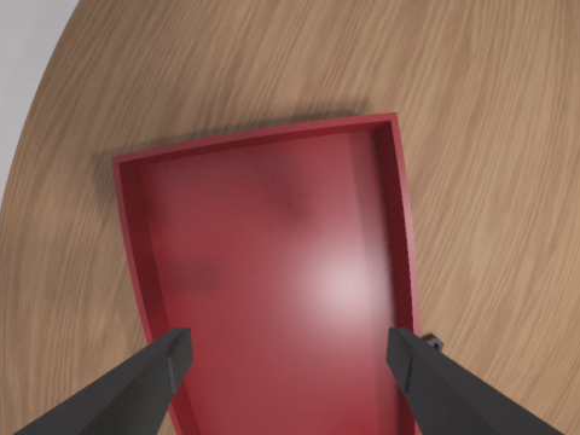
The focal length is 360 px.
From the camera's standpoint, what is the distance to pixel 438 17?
0.840ft

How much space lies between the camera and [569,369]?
11.35 inches

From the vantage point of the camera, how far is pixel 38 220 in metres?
0.26

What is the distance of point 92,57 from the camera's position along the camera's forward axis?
24.9 centimetres

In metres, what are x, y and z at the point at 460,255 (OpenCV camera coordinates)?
(0.142, 0.032, 0.272)

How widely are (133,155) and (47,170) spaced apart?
0.11m

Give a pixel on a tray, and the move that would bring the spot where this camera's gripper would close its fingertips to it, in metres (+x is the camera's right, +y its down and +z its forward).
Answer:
(277, 273), offset (-0.009, -0.012, 0.122)

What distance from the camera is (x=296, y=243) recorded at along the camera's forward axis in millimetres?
264

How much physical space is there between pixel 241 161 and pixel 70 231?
0.516 ft

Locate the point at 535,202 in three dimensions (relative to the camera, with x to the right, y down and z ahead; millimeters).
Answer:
(224, -14, 271)

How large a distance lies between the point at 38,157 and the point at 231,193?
18.0cm

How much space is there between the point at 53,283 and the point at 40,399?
139 mm

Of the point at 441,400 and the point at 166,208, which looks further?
the point at 166,208

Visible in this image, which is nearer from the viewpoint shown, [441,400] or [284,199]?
[441,400]

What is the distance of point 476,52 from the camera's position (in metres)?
0.26

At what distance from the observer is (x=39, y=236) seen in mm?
259

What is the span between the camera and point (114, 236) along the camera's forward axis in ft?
0.86
